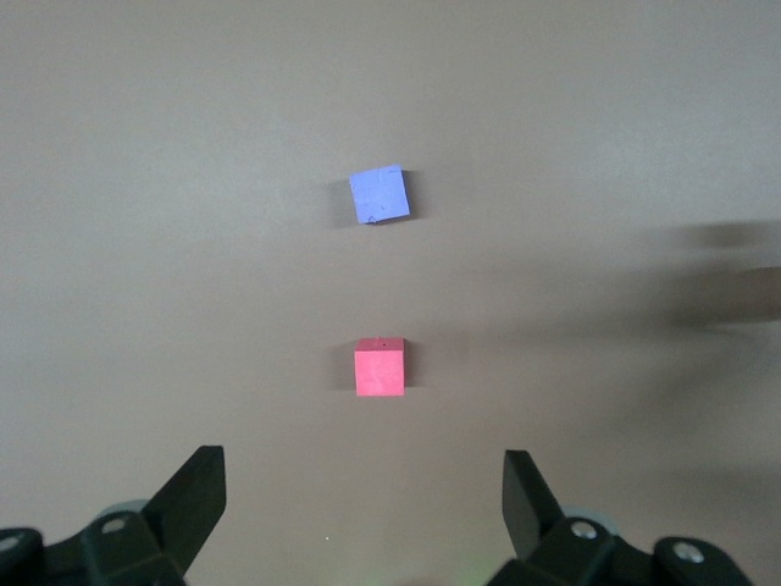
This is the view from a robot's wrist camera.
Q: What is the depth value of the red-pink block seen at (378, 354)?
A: about 58.7 centimetres
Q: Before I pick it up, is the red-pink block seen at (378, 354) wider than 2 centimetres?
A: yes
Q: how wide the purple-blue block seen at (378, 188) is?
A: about 5.8 centimetres
